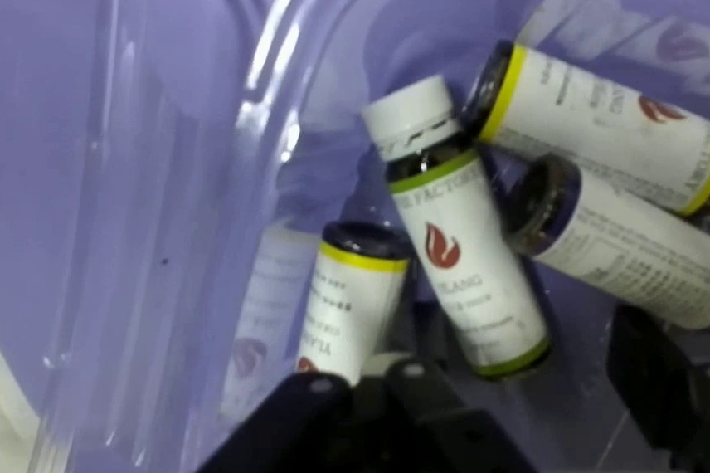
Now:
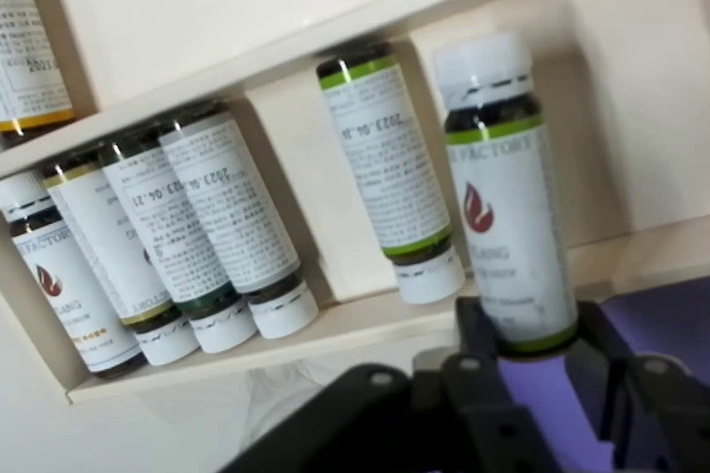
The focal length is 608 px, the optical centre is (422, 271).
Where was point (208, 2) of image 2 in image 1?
out of view
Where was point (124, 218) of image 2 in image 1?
out of view
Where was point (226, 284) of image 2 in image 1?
out of view
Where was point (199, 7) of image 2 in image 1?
out of view
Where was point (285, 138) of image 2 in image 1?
out of view
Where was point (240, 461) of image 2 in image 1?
on the gripper
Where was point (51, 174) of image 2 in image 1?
out of view
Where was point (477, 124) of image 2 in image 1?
moved
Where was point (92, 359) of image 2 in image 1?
out of view
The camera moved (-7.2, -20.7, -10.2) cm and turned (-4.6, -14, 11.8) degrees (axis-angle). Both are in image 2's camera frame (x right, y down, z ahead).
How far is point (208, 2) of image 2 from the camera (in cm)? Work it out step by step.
Same point in image 1: out of view, so can't triangulate
Depth by eye ≈ 19.1 cm
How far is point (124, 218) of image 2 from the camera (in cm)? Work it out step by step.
Same point in image 1: out of view, so can't triangulate
Depth by eye ≈ 20.8 cm
